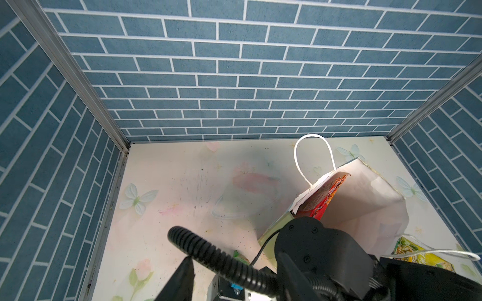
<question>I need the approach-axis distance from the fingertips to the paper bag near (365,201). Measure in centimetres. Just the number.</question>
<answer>24.7</answer>
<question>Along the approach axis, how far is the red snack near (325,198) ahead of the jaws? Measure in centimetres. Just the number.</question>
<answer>23.3</answer>
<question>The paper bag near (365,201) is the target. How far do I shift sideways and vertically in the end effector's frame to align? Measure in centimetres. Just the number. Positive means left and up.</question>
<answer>[-30.1, -16.5]</answer>
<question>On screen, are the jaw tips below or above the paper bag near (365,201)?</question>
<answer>below</answer>
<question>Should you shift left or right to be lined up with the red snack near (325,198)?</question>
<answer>right</answer>
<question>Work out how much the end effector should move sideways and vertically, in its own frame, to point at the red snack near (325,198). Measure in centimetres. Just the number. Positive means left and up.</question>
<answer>[-19.8, -14.7]</answer>
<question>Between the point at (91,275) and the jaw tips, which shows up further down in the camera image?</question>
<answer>the point at (91,275)</answer>
